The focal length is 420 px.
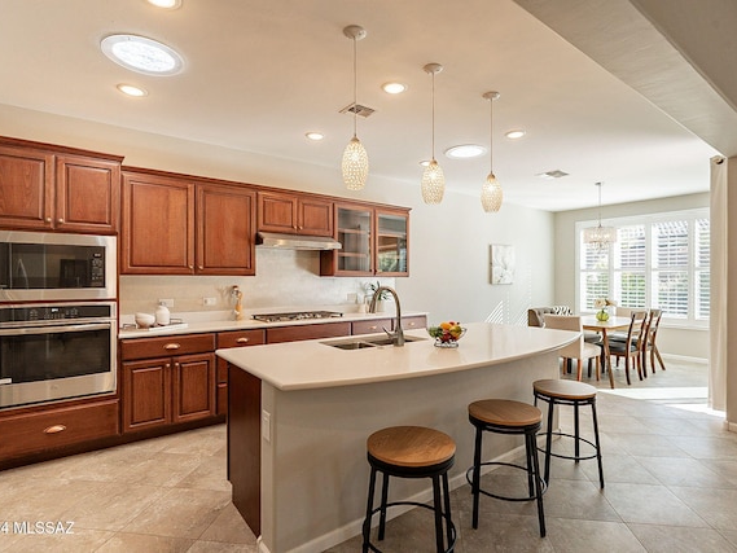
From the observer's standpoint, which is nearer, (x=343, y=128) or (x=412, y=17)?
(x=412, y=17)

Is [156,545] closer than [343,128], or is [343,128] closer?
[156,545]

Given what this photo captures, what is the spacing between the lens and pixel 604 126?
145 inches

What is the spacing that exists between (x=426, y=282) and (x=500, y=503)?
3891 mm

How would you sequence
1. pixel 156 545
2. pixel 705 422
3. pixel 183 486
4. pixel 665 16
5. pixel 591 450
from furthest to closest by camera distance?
pixel 705 422
pixel 591 450
pixel 183 486
pixel 156 545
pixel 665 16

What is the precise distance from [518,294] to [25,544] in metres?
7.31

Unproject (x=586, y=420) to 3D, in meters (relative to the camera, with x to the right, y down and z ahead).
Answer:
(2.03, 1.34, 3.85)

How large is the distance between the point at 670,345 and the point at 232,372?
726cm

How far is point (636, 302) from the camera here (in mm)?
7277

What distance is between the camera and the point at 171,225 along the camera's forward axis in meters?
3.77

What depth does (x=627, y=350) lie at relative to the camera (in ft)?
17.4

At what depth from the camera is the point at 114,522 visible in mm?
2328

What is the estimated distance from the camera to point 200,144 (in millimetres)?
4242

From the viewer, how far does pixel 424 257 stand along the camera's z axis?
6.15 meters

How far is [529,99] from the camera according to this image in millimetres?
3114

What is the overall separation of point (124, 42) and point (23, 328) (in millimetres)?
1992

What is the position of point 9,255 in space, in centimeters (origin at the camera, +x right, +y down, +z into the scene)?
(-241, -14, 284)

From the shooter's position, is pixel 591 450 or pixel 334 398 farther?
pixel 591 450

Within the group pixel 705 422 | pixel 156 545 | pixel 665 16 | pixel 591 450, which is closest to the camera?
pixel 665 16

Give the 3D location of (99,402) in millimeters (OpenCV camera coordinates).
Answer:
(-2039, 952, 3193)

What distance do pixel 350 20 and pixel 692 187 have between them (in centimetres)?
627

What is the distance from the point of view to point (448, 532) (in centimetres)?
192

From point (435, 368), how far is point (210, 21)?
2.16m
